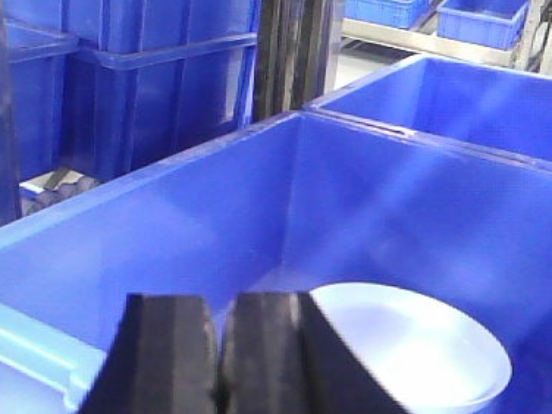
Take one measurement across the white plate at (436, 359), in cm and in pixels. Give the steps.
True size ≈ 14.5 cm
Endpoints: (359, 282), (483, 406)
Apparent size = √((483 - 359)² + (406 - 282)²) = 175 px
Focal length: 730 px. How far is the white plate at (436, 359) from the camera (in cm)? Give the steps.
Distance = focal length · true size / apparent size = 730 · 14.5 / 175 = 60.5 cm
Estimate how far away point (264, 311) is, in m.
0.108
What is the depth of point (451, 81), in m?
1.079
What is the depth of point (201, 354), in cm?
9.6
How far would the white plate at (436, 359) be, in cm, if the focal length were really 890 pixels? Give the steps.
Distance = focal length · true size / apparent size = 890 · 14.5 / 175 = 73.7 cm
